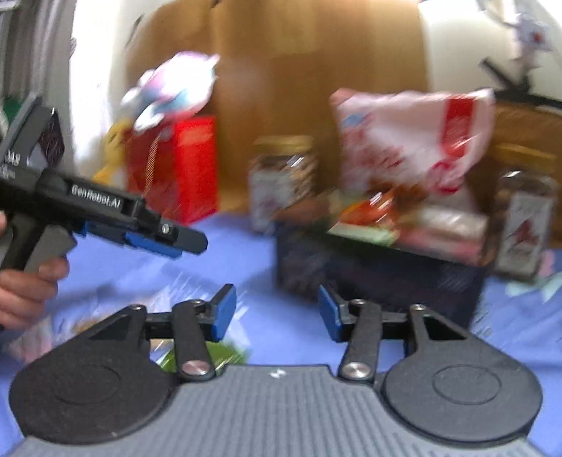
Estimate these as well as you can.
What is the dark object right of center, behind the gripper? An open box holding packets
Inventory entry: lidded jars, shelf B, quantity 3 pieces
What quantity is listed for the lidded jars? The listed quantity is 3 pieces.
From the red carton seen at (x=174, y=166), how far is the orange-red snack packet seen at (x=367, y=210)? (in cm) That's roughly 33.9cm.
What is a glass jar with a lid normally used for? Storing food or small items
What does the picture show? A robot gripper is over a blue-covered table with a dark box of packets, lidded jars and a red carton, while a hand holds a black device at the left.
